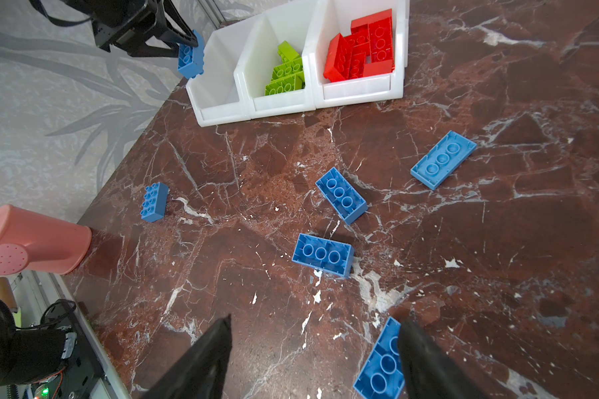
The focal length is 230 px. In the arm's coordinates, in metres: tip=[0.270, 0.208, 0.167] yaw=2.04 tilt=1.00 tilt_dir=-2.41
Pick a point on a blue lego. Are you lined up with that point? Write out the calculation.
Blue lego: pixel (453, 148)
Where the gripper would land if lowered straight down: (367, 327)
Gap right in the picture ≈ 0.118 m
Gap up in the picture ≈ 0.167 m
Picture right, in the arm's axes = (cos(yaw), sin(yaw)) = (cos(2.04), sin(2.04)) = (-0.452, 0.892)
Picture up, in the arm's axes = (-sin(yaw), cos(yaw)) = (-0.892, -0.452)
Move = gap right × picture right + gap up × picture up = 0.118 × (-0.452, 0.892) + 0.167 × (-0.892, -0.452) = (-0.202, 0.030) m
Goal = tip + move = (0.270, 0.208) + (-0.202, 0.030) = (0.068, 0.238) m
Distance to move = √((-0.202)² + 0.030²) = 0.204 m
Lined up (within 0.02 m)? 0.204 ≥ 0.02, so no
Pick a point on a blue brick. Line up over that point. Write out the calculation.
Blue brick: pixel (347, 201)
Where the gripper would land if lowered straight down: (367, 327)
Gap right in the picture ≈ -0.006 m
Gap up in the picture ≈ 0.124 m
Picture right, in the arm's axes = (cos(yaw), sin(yaw)) = (cos(2.04), sin(2.04)) = (-0.452, 0.892)
Picture up, in the arm's axes = (-sin(yaw), cos(yaw)) = (-0.892, -0.452)
Move = gap right × picture right + gap up × picture up = -0.006 × (-0.452, 0.892) + 0.124 × (-0.892, -0.452) = (-0.108, -0.061) m
Goal = tip + move = (0.270, 0.208) + (-0.108, -0.061) = (0.162, 0.147) m
Distance to move = √((-0.108)² + (-0.061)²) = 0.124 m
Lined up already (within 0.02 m)? 0.124 ≥ 0.02, so no
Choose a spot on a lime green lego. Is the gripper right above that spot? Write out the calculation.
Lime green lego: pixel (287, 52)
Where the gripper would land if lowered straight down: (367, 327)
Gap right in the picture ≈ -0.084 m
Gap up in the picture ≈ 0.411 m
Picture right, in the arm's axes = (cos(yaw), sin(yaw)) = (cos(2.04), sin(2.04)) = (-0.452, 0.892)
Picture up, in the arm's axes = (-sin(yaw), cos(yaw)) = (-0.892, -0.452)
Move = gap right × picture right + gap up × picture up = -0.084 × (-0.452, 0.892) + 0.411 × (-0.892, -0.452) = (-0.329, -0.261) m
Goal = tip + move = (0.270, 0.208) + (-0.329, -0.261) = (-0.059, -0.053) m
Distance to move = √((-0.329)² + (-0.261)²) = 0.420 m
Lined up (within 0.02 m)? 0.420 ≥ 0.02, so no
